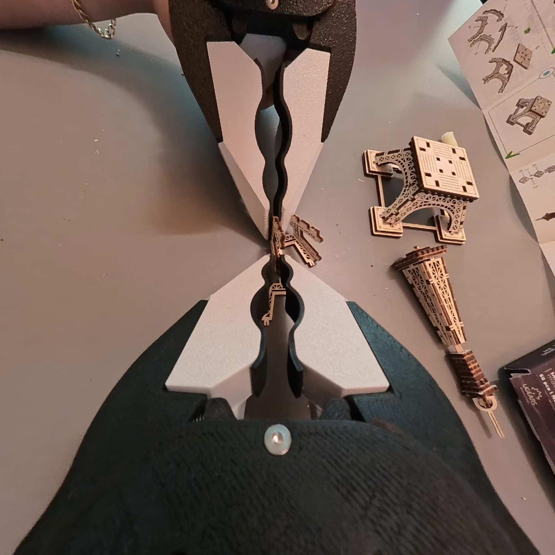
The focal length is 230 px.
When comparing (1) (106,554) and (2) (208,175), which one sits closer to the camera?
(1) (106,554)

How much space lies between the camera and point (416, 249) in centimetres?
16.5

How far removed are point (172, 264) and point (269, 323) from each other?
2.92 inches

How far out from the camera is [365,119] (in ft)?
0.747

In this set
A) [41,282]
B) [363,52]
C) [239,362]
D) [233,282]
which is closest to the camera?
[239,362]

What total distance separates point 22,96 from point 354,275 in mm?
276

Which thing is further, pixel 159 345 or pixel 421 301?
pixel 421 301

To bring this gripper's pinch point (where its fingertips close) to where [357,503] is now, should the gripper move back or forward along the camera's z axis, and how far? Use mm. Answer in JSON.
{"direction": "back", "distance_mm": 111}

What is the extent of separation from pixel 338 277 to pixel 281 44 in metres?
0.142

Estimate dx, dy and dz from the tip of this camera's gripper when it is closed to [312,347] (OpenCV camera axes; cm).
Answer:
(1.1, 3.7, -7.8)

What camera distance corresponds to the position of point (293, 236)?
169 millimetres

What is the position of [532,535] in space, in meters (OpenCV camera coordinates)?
(0.151, 0.153, 0.138)

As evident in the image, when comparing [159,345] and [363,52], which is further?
[363,52]

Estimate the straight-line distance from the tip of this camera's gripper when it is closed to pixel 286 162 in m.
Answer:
0.056

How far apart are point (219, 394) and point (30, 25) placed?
311 millimetres

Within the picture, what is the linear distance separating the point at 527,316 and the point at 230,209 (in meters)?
0.250

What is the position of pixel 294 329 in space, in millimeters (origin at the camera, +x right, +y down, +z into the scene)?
(6, 18, 82)

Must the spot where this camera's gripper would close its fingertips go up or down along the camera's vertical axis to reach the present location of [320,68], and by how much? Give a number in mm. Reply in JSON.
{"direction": "up", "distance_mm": 96}

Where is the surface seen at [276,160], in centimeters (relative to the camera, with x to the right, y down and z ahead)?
(0.0, -7.3, 14.6)

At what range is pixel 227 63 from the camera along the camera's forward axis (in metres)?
0.114

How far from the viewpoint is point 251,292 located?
99 millimetres

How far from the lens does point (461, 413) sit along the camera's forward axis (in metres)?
0.154

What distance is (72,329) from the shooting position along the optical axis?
0.131 meters

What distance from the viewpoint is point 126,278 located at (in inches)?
5.67

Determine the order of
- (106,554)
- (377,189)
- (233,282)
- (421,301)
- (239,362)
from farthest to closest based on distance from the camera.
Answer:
(377,189), (421,301), (233,282), (239,362), (106,554)

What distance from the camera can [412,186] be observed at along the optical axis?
17.3cm

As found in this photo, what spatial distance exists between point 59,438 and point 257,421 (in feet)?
0.425
